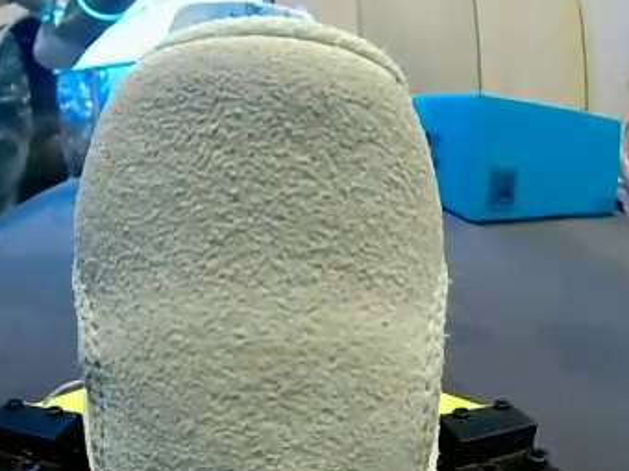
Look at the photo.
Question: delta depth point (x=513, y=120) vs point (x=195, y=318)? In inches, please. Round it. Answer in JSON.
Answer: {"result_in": 13}

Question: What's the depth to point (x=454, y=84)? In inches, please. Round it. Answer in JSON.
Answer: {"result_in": 89}

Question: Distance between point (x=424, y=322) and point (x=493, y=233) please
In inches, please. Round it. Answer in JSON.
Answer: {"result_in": 14}

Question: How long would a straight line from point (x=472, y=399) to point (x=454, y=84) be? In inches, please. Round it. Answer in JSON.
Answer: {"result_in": 98}

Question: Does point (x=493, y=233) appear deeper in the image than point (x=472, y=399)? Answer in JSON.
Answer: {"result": true}

